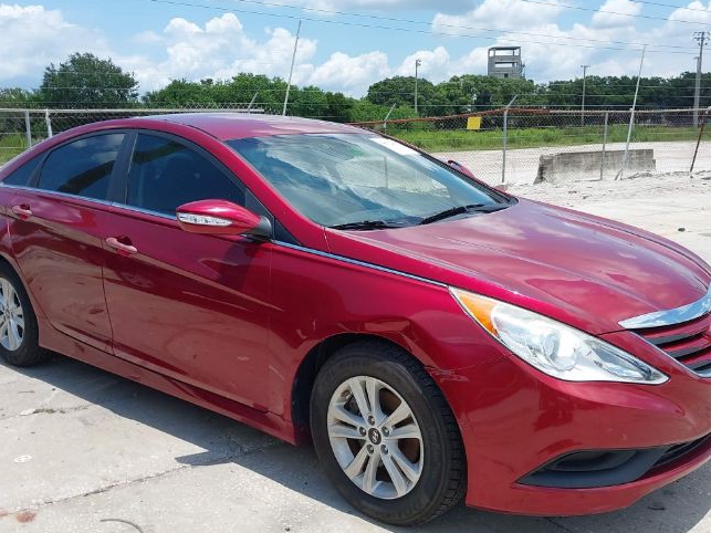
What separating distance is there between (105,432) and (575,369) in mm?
2481

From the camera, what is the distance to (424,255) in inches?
116

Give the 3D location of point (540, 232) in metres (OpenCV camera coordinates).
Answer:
(0.85, -0.16, 3.53)

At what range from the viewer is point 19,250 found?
4579 millimetres

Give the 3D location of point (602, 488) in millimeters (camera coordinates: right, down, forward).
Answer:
(844, 759, 2612)

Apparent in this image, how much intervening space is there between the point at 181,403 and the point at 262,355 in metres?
1.26

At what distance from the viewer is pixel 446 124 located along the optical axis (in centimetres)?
2089

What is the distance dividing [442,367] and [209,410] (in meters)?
1.92

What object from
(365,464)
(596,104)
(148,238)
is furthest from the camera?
(596,104)

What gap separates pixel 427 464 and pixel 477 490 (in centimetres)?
20

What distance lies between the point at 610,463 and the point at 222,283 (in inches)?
69.7

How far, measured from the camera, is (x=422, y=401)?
108 inches

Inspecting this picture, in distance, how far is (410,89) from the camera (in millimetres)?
47226

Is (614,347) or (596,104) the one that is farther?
(596,104)

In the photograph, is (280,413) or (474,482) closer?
(474,482)

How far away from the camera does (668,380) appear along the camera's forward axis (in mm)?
2668

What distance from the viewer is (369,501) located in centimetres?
303

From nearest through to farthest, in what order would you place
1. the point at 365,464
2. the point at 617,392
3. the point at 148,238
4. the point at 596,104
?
the point at 617,392 → the point at 365,464 → the point at 148,238 → the point at 596,104

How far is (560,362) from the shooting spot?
259 centimetres

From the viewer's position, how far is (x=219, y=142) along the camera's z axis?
3.72 meters

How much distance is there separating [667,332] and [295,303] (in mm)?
1430

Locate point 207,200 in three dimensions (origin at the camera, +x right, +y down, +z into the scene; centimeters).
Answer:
(-64, -28, 331)

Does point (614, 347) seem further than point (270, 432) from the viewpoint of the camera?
No
